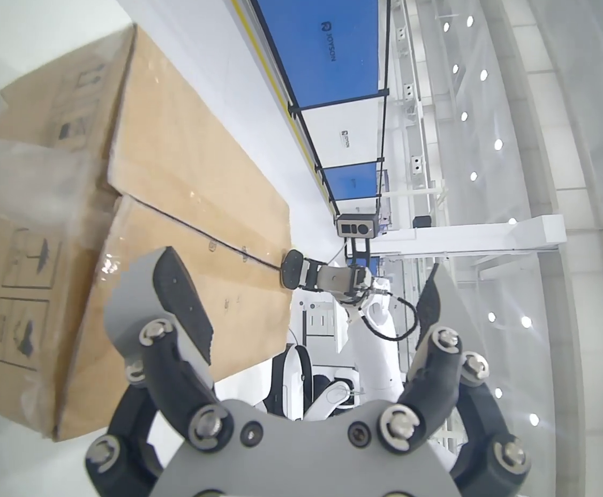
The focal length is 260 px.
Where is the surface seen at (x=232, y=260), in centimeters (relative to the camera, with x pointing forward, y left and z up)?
(25.0, 6.7, -1.2)

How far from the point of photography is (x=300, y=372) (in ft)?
6.353

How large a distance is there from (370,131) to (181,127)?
3423mm

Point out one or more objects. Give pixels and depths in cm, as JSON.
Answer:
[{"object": "box", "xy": [182, 207], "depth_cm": 18.6}]

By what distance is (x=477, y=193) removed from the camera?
524.1 cm

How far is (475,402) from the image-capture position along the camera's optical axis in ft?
0.234

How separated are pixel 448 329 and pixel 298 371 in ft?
6.711

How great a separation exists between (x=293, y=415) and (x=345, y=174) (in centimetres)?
343.3

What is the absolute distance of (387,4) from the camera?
6.270 ft

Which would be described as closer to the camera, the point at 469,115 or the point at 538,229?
the point at 538,229

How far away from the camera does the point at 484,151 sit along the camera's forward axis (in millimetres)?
5037

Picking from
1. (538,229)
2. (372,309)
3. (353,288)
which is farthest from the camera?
(538,229)

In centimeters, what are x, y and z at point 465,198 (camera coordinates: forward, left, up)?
(536.9, -350.9, 107.8)

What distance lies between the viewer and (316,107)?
2.885 meters

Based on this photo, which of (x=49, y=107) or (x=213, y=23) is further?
(x=213, y=23)

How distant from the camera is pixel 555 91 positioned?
3745mm

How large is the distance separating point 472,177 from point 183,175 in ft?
21.327

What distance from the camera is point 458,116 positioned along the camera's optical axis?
18.203 ft
